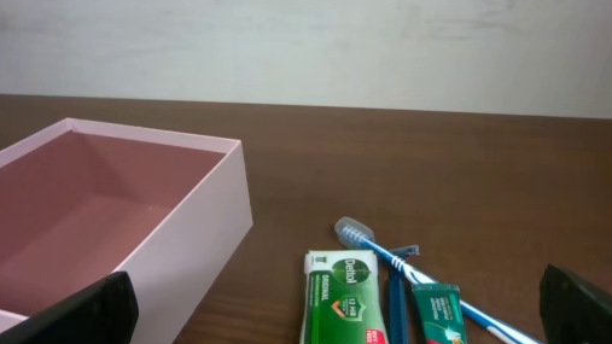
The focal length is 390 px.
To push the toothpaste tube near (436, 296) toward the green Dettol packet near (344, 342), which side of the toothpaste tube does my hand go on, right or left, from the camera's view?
Right.
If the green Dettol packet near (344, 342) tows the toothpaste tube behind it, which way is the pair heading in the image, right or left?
Left.
